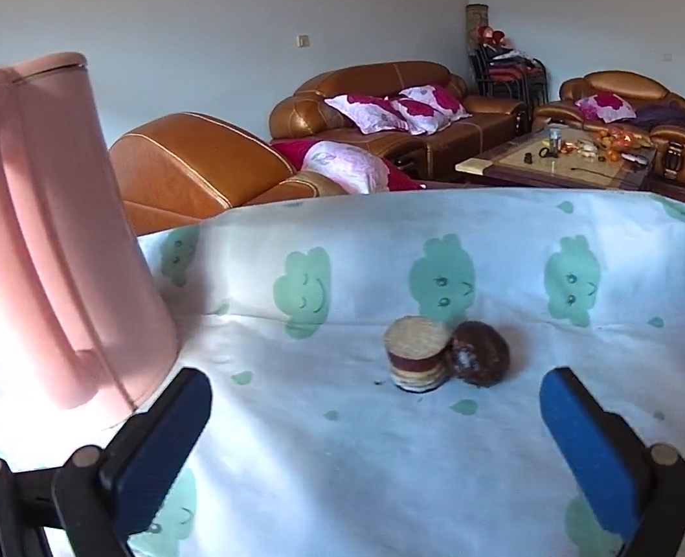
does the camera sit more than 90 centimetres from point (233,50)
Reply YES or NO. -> YES.
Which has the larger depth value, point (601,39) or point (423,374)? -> Point (601,39).
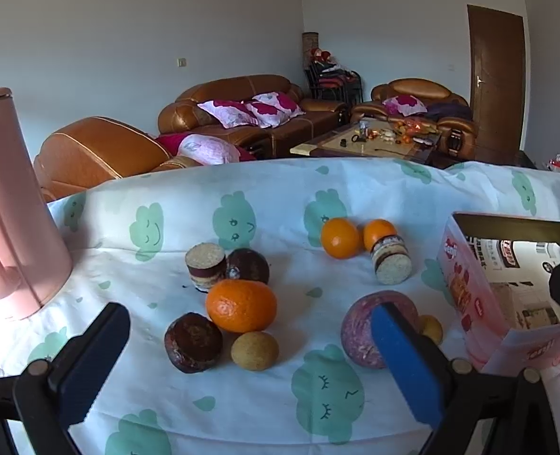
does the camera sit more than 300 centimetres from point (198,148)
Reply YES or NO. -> NO.
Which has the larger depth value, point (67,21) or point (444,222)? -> Point (67,21).
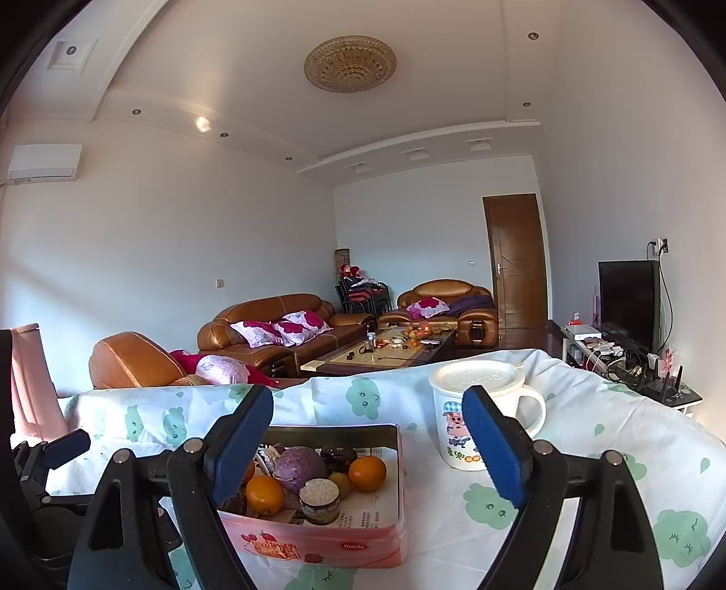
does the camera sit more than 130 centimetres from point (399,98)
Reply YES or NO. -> YES.
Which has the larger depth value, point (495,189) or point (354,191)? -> Point (354,191).
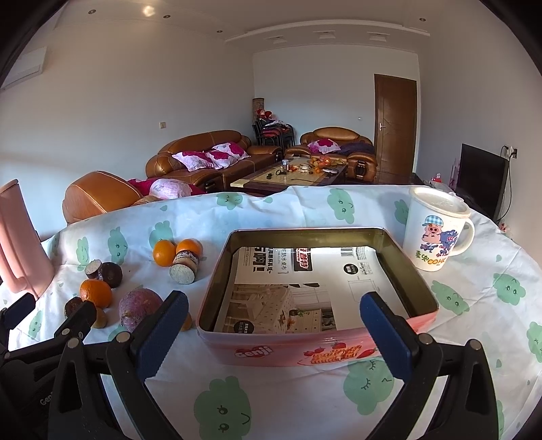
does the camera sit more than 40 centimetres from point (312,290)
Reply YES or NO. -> NO.
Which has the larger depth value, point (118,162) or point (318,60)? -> Point (318,60).
